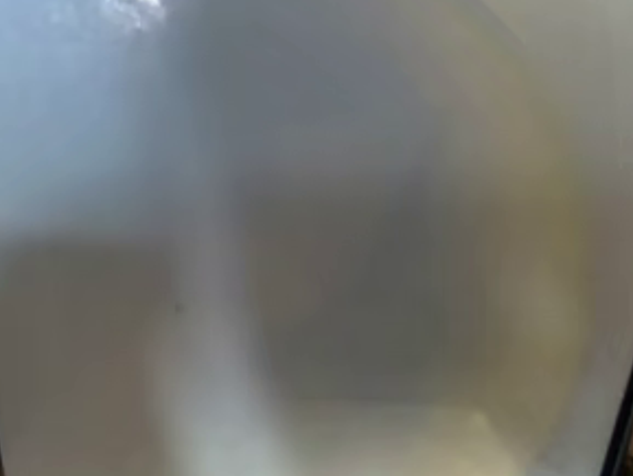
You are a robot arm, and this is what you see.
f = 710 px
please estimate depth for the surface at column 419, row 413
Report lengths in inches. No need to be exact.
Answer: 4
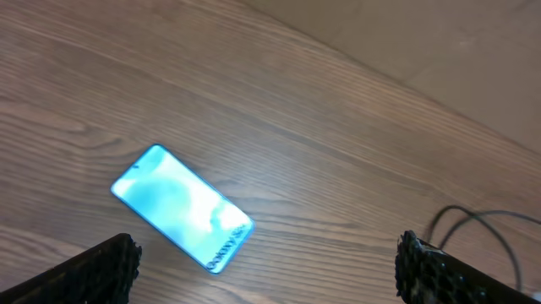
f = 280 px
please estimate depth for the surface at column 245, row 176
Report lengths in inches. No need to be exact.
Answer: 14
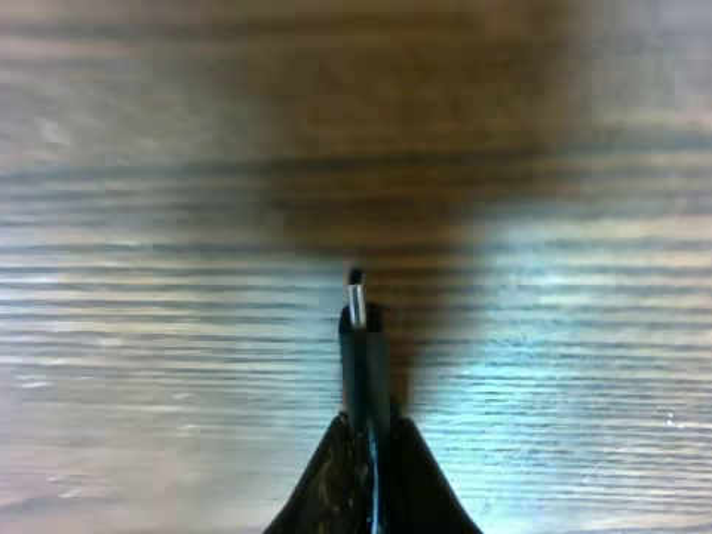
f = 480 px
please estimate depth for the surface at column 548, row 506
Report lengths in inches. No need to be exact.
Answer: 5
